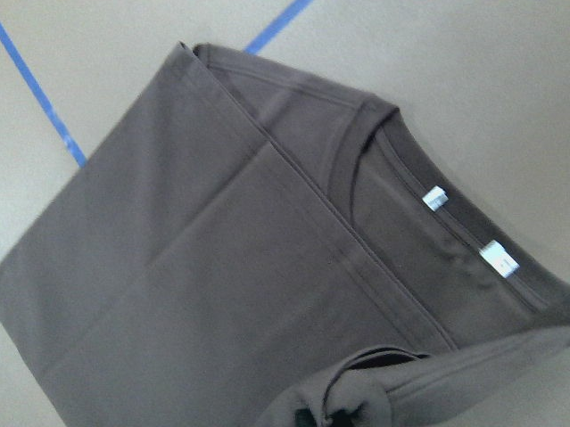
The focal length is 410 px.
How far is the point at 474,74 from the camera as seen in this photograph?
0.895ft

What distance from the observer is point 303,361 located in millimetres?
310

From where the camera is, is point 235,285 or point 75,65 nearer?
point 235,285

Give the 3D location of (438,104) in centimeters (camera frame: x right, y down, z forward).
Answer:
(10.4, -7.4, 28.0)

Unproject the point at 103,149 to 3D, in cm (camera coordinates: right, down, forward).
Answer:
(-15.9, -5.6, 36.2)

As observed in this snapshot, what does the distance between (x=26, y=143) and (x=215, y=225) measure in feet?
0.70

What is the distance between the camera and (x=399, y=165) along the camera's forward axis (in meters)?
0.29

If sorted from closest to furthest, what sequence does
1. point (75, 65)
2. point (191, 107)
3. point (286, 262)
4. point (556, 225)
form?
point (556, 225)
point (286, 262)
point (191, 107)
point (75, 65)

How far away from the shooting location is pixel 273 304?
316 millimetres

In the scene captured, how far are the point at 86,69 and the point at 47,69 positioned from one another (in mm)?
45

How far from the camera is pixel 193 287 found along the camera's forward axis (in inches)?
13.26

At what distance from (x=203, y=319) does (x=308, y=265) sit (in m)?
0.10

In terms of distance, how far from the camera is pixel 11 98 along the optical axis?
0.40 m

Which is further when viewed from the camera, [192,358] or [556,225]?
[192,358]

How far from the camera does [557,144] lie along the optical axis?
0.851ft

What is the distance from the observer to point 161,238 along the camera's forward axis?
1.131ft

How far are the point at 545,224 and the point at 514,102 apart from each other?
0.264 ft

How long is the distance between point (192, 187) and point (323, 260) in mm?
122

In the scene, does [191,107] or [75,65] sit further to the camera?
[75,65]

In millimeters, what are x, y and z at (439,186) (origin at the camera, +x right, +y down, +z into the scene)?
(105, -18, 280)

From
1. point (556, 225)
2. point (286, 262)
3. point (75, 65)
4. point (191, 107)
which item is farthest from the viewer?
point (75, 65)

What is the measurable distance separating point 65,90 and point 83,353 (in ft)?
0.78

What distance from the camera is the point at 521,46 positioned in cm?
26.4
